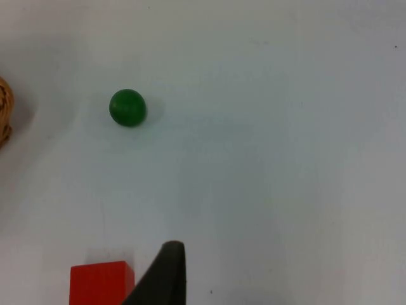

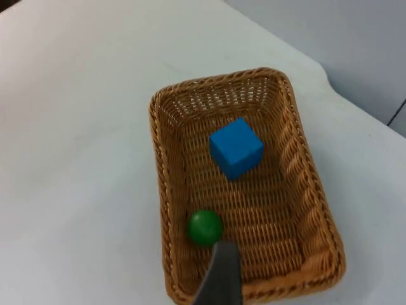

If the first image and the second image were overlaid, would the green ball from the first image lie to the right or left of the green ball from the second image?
left
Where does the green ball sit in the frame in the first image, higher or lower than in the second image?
higher
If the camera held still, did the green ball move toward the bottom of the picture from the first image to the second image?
yes
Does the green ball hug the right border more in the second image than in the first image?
yes
